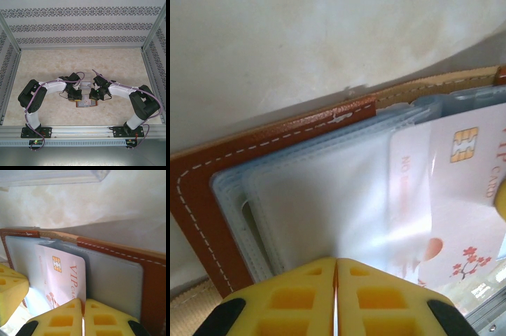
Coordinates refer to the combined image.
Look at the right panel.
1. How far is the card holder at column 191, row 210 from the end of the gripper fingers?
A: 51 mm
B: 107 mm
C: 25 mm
A
